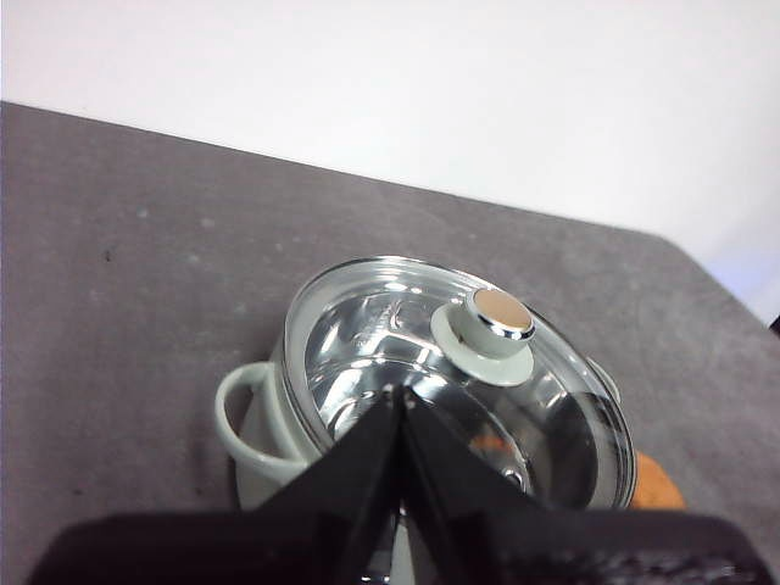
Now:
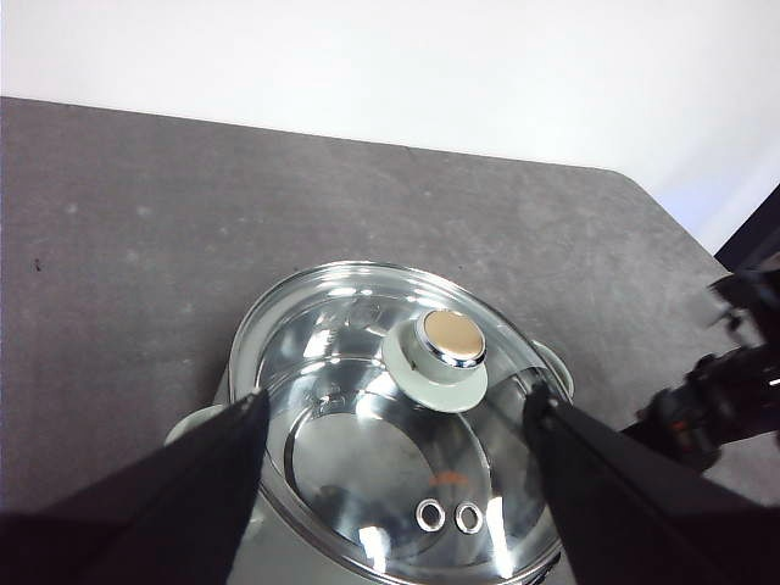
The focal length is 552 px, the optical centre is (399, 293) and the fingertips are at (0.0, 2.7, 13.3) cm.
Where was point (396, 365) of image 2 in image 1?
[445, 338]
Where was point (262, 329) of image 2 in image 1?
[317, 307]
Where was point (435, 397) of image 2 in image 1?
[482, 369]
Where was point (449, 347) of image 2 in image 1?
[498, 319]
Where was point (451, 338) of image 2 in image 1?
[500, 312]
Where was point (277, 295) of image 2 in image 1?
[331, 276]
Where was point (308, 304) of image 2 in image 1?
[360, 292]
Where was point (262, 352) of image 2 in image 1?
[313, 333]
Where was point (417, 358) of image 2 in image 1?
[465, 331]
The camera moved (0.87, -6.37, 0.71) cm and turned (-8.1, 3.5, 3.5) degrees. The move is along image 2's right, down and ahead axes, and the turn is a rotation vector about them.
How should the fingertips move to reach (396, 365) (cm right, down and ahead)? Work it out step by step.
In image 1: (445, 338)
Lens distortion: small
Corrected for the turn = (445, 338) rotated by (8.1, -3.5, -3.5) degrees = (411, 258)
Shift in y = 258 - 365 = -107 px
Pixels from centre = 258 - 293 = -35 px
Depth = (focal length * move down - pixels from centre * move ahead) / shift = (552 * (-6.37) - (-35) * 0.71) / (-107) = (-3516.24 - (-24.85)) / (-107) = -3491.39 / (-107) = 32.6 cm
Right of the camera = (x - centre x) * depth / focal length = (396 - 399) * 32.6 / 552 = -0.2 cm
Down from the camera = (y - centre y) * depth / focal length = (365 - 293) * 32.6 / 552 = 4.3 cm
From the fingertips = (right, down, depth) - fingertips = (-0.2, 4.3, 32.6) - (0.0, 2.7, 13.3) = (-0.2, 1.6, 19.3) cm
Between the fingers? no
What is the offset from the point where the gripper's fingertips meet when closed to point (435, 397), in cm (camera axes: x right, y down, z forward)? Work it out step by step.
In image 1: (482, 369)
Lens distortion: small
Corrected for the turn = (482, 369) rotated by (8.1, -3.5, -3.5) degrees = (449, 286)
Shift in y = 286 - 397 = -111 px
Pixels from centre = 286 - 293 = -7 px
Depth = (focal length * move down - pixels from centre * move ahead) / shift = (552 * (-6.37) - (-7) * 0.71) / (-111) = (-3516.24 - (-4.97)) / (-111) = -3511.27 / (-111) = 31.6 cm
Right of the camera = (x - centre x) * depth / focal length = (435 - 399) * 31.6 / 552 = 2.1 cm
Down from the camera = (y - centre y) * depth / focal length = (397 - 293) * 31.6 / 552 = 6.0 cm
From the fingertips = (right, down, depth) - fingertips = (2.1, 6.0, 31.6) - (0.0, 2.7, 13.3) = (2.1, 3.3, 18.3) cm
Between the fingers? no
